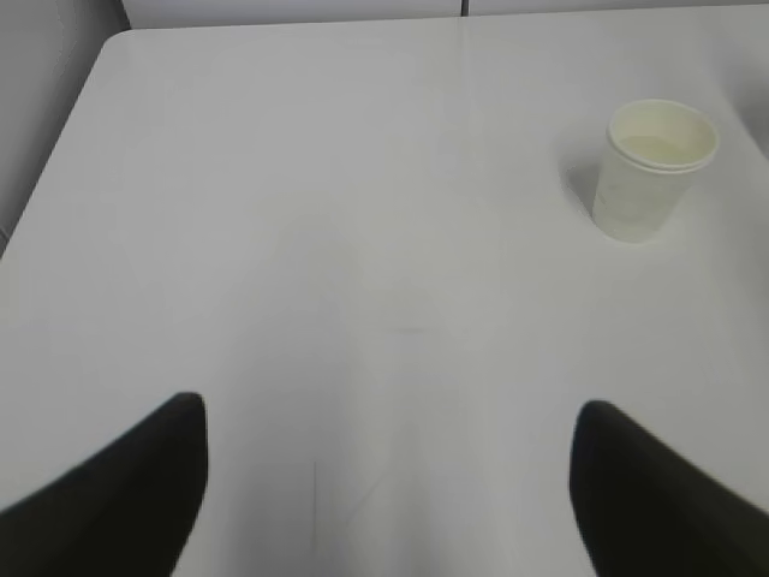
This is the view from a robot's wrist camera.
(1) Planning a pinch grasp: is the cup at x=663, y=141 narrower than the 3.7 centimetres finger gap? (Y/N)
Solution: N.
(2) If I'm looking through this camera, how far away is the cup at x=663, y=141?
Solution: Estimated at 430 millimetres.
